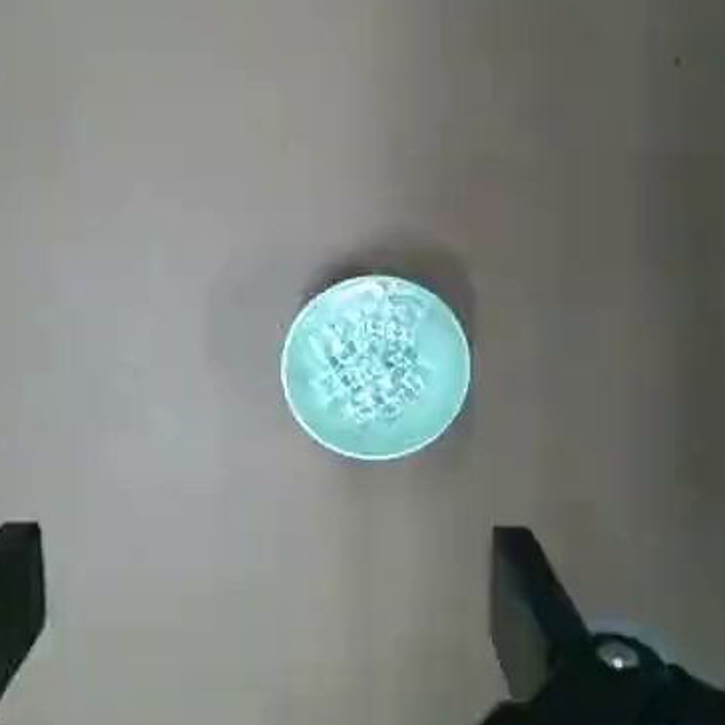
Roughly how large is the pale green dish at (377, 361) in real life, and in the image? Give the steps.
True span ≈ 13.8 cm
Edges: (281, 367), (469, 367)
Span in pixels = 469 - 281 = 188 px
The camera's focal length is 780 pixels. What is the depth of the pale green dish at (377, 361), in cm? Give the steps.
Depth = focal length × true span / span in pixels = 780 × 13.8 / 188 = 57.3 cm
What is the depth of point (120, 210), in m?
0.593
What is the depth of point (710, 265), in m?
0.594
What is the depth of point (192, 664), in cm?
63.2
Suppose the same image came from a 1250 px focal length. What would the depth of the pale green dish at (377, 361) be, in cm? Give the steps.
Depth = focal length × true span / span in pixels = 1250 × 13.8 / 188 = 91.8 cm
